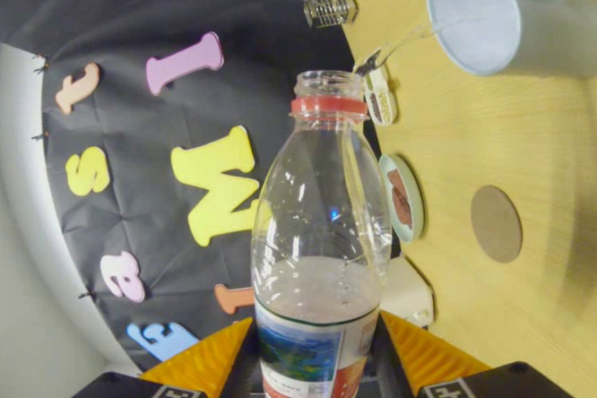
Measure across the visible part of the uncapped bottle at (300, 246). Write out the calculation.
Actual span ≈ 5.3 cm
Endpoints: (251, 246), (385, 246)
Apparent span = 385 − 251 = 134 px
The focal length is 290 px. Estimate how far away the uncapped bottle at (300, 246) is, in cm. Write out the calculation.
Depth = focal length × actual span / apparent span = 290 × 5.3 / 134 = 11.5 cm
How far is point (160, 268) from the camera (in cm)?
99.5
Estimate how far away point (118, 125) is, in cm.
90.2
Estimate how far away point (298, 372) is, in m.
0.110
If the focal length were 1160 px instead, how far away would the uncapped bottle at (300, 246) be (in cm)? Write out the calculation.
Depth = focal length × actual span / apparent span = 1160 × 5.3 / 134 = 45.9 cm
